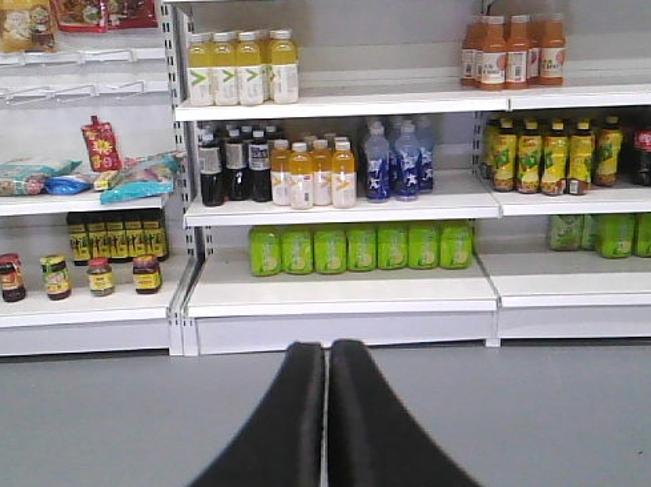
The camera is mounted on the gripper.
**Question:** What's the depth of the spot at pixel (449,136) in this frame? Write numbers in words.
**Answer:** two hundred eight centimetres

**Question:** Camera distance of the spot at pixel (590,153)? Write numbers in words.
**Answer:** one hundred eighty-three centimetres

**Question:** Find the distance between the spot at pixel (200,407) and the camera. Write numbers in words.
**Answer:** one hundred seventy-one centimetres

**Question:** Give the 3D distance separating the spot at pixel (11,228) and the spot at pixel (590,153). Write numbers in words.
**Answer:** one hundred seventy-seven centimetres

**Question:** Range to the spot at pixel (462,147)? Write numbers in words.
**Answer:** two hundred nine centimetres

